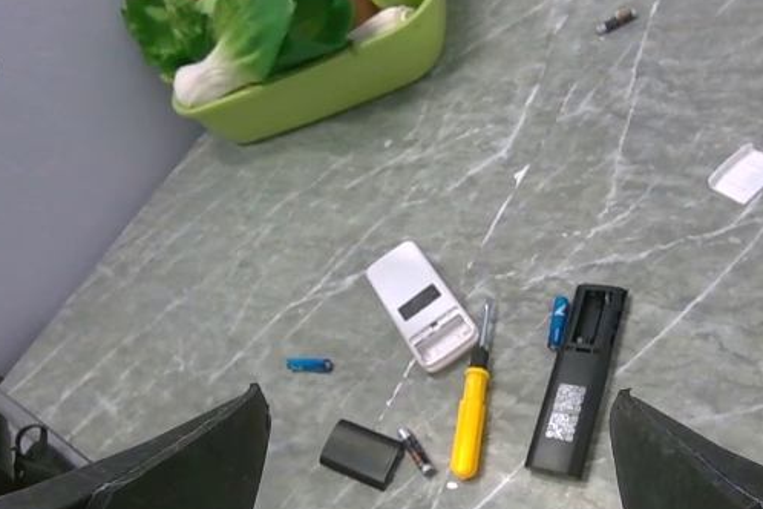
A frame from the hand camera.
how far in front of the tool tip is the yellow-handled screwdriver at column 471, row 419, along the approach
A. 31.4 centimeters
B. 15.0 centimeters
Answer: B.
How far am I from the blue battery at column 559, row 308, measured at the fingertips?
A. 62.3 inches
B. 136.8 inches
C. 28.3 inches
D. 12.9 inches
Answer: D.
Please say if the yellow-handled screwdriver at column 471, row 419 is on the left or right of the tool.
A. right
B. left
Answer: A.
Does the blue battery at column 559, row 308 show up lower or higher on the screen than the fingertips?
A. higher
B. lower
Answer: A.
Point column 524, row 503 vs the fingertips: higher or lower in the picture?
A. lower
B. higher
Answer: A.
